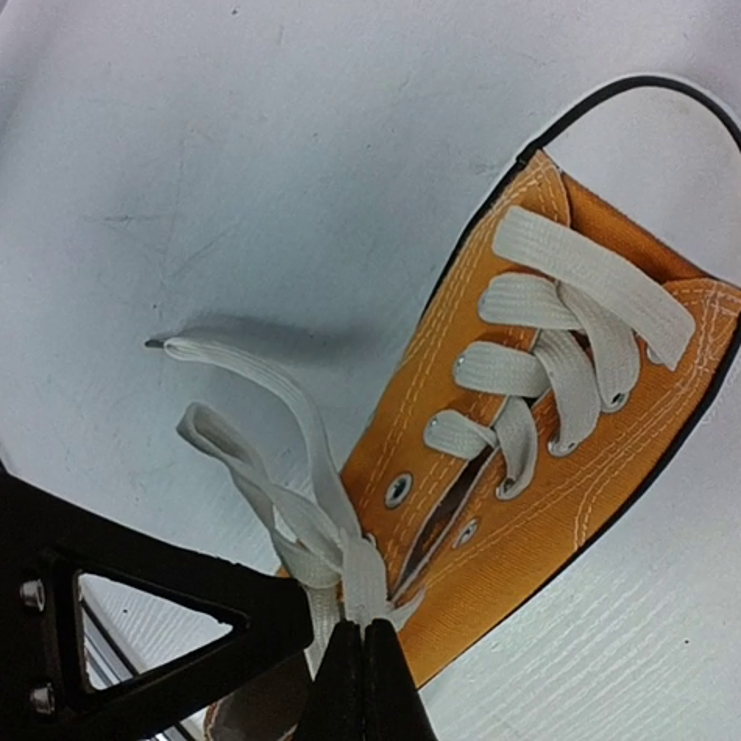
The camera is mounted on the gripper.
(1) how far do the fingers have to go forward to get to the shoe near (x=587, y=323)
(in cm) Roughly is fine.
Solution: 4
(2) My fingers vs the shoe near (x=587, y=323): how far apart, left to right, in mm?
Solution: right: 46
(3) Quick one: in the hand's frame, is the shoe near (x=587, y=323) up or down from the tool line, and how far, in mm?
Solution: up: 47
